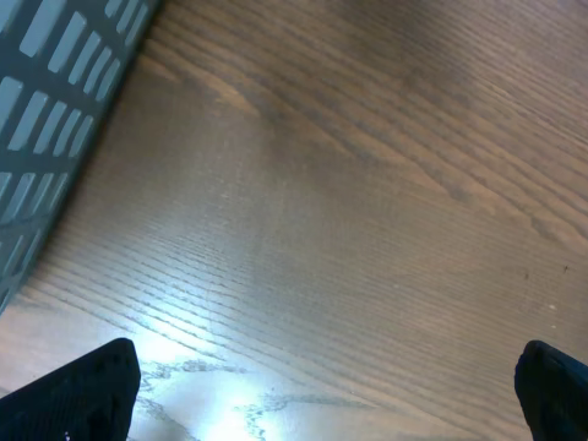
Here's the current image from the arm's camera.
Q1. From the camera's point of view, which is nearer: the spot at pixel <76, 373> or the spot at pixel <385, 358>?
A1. The spot at pixel <76, 373>.

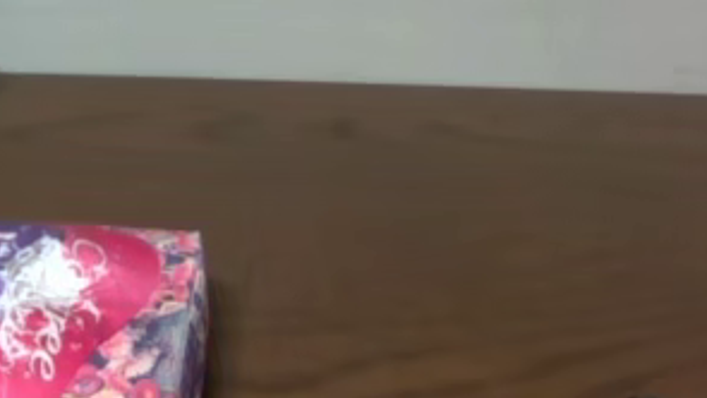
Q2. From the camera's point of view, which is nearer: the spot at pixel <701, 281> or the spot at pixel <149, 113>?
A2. The spot at pixel <701, 281>.

